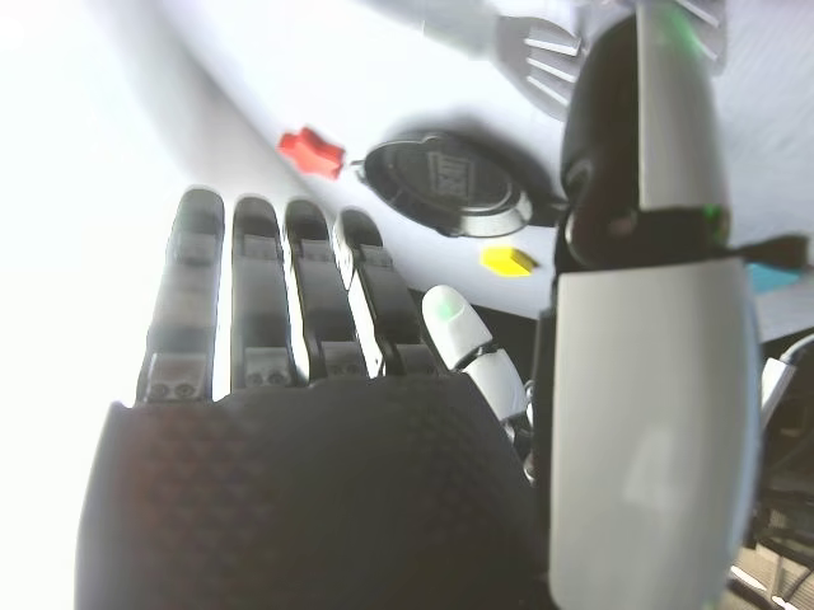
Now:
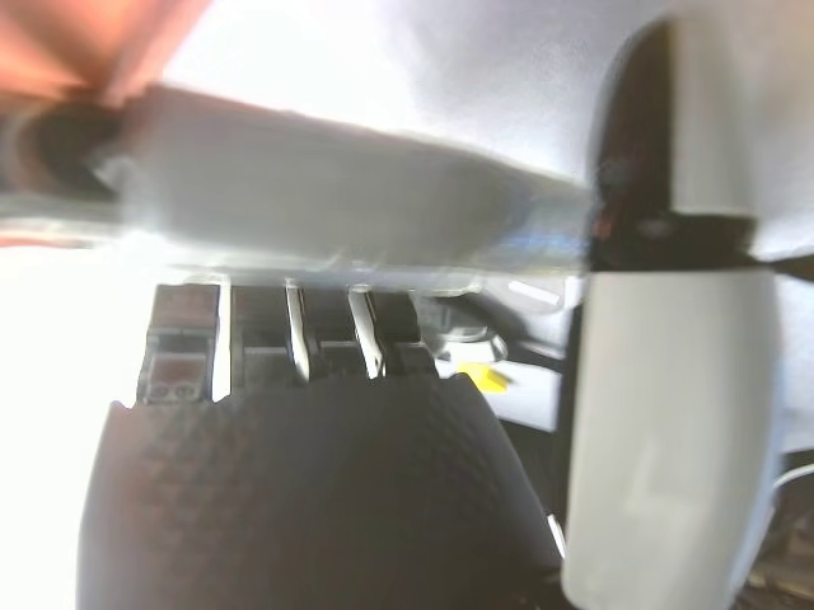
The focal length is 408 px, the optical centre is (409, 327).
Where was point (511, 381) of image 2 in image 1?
[537, 264]
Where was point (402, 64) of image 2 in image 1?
out of view
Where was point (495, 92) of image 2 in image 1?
out of view
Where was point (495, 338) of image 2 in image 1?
[519, 201]
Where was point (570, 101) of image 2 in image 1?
out of view
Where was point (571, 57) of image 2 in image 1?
out of view
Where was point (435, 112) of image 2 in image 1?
out of view
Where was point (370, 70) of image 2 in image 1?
out of view
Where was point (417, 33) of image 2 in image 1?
out of view
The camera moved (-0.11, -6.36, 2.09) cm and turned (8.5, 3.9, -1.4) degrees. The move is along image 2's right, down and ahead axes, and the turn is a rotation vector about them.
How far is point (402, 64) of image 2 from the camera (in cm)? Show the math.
Same point in image 1: out of view, so can't triangulate
Depth by eye: about 14.9 cm
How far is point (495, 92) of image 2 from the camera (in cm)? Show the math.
Same point in image 1: out of view, so can't triangulate
Depth by eye: about 14.7 cm
